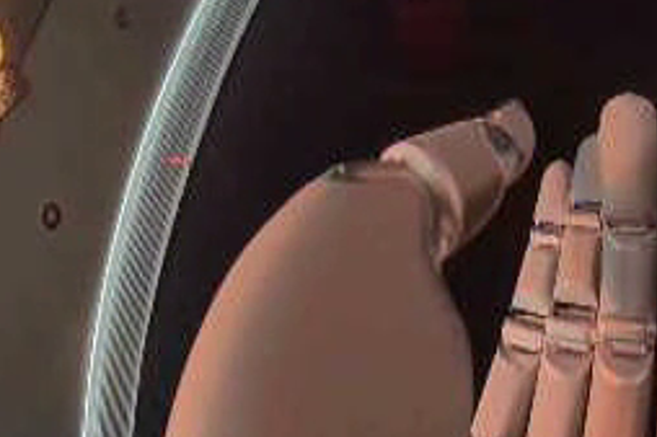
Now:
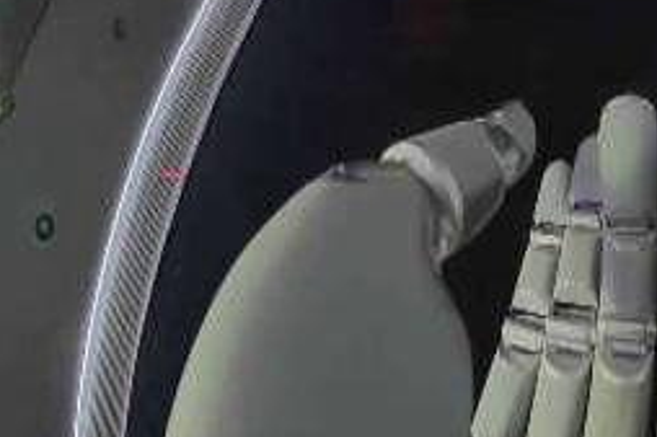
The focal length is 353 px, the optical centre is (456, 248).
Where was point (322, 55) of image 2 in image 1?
[327, 40]
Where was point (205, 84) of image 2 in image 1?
[210, 70]
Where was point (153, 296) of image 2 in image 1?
[160, 281]
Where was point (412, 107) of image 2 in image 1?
[418, 90]
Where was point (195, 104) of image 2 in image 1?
[200, 91]
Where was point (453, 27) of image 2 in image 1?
[458, 10]
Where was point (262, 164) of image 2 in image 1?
[268, 148]
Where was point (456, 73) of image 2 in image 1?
[461, 56]
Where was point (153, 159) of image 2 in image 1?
[159, 145]
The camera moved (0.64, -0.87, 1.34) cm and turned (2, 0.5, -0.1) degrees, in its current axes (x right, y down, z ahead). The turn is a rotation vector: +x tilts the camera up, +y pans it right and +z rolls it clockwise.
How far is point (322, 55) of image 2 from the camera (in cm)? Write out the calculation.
Same point in image 1: (327, 40)
Lens distortion: too large to triangulate
Estimated depth ≈ 105.5 cm
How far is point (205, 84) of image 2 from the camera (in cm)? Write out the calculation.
Same point in image 1: (210, 70)
Lens distortion: too large to triangulate
Estimated depth ≈ 121.7 cm
